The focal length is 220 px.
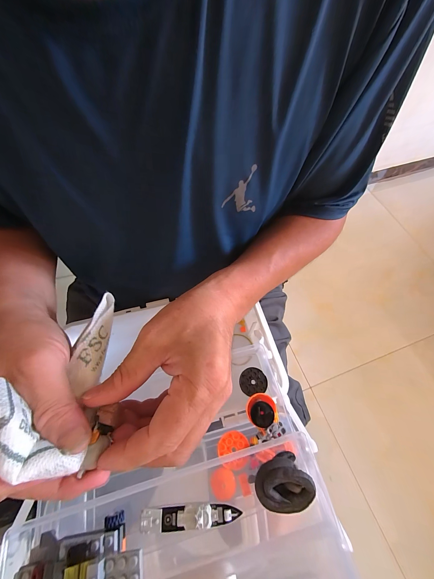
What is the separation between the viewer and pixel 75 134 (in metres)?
0.147

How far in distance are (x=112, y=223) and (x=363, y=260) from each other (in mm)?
1168

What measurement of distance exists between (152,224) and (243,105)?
0.119 meters

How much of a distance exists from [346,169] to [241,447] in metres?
0.302

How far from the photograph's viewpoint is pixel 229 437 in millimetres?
224

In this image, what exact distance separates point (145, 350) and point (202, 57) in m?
0.188

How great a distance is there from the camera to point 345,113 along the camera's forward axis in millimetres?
173

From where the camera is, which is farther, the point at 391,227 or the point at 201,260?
the point at 391,227

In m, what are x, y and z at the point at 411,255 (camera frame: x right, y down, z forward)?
(0.938, -0.166, 1.066)

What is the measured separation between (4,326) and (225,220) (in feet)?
0.661

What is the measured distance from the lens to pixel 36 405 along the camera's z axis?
147 millimetres

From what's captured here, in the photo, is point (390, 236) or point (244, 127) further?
point (390, 236)

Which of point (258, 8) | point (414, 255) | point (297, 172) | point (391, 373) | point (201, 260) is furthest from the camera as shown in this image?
point (414, 255)

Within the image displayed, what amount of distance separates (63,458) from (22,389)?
5.2 cm

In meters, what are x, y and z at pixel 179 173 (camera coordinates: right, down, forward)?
(-0.029, -0.089, 0.169)

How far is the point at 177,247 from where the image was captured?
0.759 ft

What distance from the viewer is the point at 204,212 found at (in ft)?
0.670

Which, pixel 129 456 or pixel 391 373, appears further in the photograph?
pixel 391 373

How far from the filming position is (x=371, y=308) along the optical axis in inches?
38.07

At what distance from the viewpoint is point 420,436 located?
2.317 feet

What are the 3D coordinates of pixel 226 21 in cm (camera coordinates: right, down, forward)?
(0.5, -14.2, 11.7)

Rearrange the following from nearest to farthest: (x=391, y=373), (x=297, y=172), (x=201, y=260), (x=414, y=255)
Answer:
1. (x=297, y=172)
2. (x=201, y=260)
3. (x=391, y=373)
4. (x=414, y=255)

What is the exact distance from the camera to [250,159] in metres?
0.179
